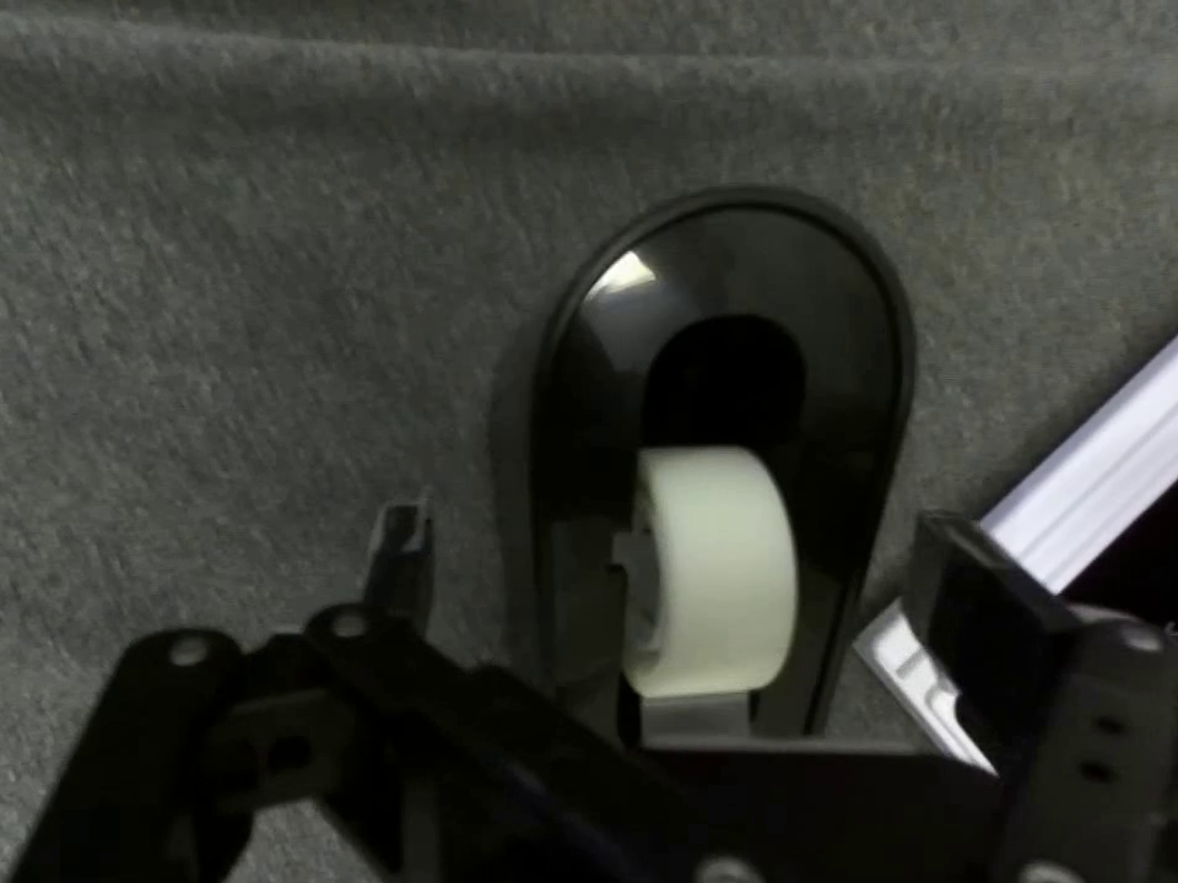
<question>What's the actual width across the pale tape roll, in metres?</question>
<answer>about 0.026 meters</answer>
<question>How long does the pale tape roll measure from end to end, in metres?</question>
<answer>about 0.042 meters</answer>
